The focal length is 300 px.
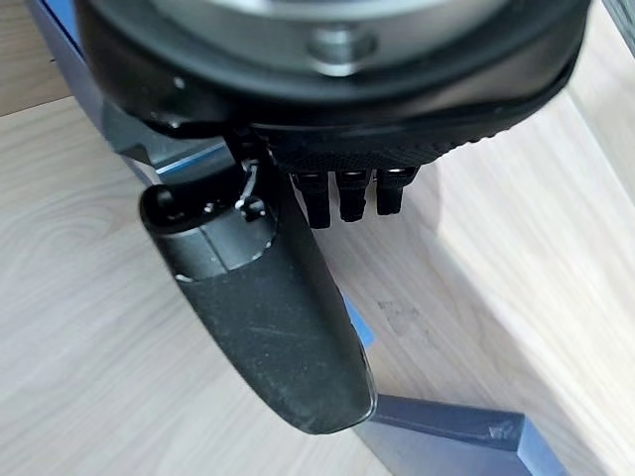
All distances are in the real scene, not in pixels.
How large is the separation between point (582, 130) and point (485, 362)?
0.495 feet

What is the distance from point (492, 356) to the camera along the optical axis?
197 millimetres

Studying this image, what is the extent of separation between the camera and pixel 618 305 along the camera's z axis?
0.14 metres

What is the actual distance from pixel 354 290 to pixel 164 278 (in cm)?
18.3

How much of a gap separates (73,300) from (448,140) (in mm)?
297

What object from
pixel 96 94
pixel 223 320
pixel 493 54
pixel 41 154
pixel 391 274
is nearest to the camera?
pixel 493 54

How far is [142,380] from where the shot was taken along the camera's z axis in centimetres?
25.5

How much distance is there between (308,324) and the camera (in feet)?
0.24

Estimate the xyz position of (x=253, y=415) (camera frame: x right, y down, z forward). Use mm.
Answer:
(-62, 162, 294)

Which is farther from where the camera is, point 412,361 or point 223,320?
point 412,361

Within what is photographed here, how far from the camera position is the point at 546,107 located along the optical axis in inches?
4.52

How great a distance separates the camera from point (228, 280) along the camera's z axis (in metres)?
0.06

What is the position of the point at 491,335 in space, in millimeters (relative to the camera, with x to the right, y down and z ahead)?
(108, 54, 188)

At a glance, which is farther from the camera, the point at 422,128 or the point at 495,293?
the point at 495,293

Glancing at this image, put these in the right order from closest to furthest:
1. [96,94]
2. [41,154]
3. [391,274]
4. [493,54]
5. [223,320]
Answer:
1. [493,54]
2. [223,320]
3. [96,94]
4. [391,274]
5. [41,154]

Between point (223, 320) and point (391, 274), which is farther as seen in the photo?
point (391, 274)

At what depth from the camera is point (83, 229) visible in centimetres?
26.3

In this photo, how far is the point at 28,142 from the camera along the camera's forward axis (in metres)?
0.27

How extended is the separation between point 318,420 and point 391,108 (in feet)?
0.28

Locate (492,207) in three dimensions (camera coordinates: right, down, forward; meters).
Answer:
(0.083, -0.020, 0.144)

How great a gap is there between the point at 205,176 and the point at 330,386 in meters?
0.06

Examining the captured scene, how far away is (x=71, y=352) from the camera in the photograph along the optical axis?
0.24 m

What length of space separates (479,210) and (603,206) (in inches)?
1.77
